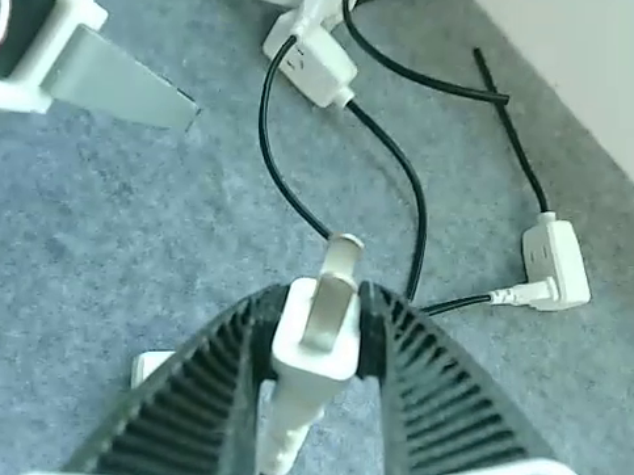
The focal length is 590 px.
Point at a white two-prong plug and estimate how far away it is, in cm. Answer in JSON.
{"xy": [315, 339], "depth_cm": 10.9}
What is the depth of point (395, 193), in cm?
33.4
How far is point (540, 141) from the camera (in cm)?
41.4
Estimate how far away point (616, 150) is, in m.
0.44
